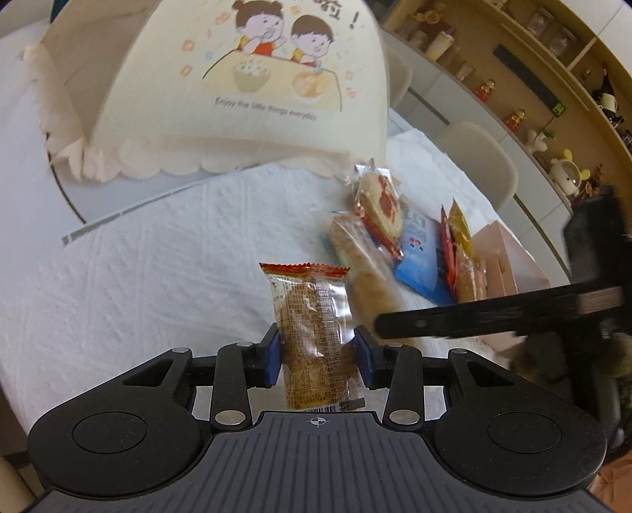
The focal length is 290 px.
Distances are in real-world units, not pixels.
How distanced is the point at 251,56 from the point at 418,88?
4.211 feet

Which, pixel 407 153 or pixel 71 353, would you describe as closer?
pixel 71 353

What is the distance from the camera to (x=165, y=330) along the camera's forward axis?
167 millimetres

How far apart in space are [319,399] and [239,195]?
7.78 inches

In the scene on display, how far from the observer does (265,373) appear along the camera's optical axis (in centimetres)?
9.3

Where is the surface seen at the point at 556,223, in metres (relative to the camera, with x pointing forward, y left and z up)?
(1.080, -1.162, 0.179)

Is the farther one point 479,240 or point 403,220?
point 479,240

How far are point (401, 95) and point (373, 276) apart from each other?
4.152ft

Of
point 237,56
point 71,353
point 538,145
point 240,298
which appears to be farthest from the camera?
point 538,145

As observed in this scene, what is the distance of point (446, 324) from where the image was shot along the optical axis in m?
0.162

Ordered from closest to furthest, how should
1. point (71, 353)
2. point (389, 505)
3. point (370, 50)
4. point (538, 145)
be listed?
1. point (389, 505)
2. point (71, 353)
3. point (370, 50)
4. point (538, 145)

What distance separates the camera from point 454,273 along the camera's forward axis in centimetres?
31.9

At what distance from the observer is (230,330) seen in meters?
0.190

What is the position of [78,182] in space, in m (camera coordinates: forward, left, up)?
(0.185, 0.204, 0.066)

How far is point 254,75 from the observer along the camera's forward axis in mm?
255

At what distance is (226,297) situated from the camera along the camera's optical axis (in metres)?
0.201

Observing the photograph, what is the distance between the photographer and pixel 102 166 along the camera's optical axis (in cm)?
20.2

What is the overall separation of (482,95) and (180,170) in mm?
1588

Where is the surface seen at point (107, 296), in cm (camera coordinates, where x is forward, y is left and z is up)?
(15.6, 13.5, -2.3)

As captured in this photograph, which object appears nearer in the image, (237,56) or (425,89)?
(237,56)

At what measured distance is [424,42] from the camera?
117.7cm

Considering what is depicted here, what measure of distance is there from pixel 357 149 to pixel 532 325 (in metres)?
0.303

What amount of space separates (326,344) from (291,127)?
261mm
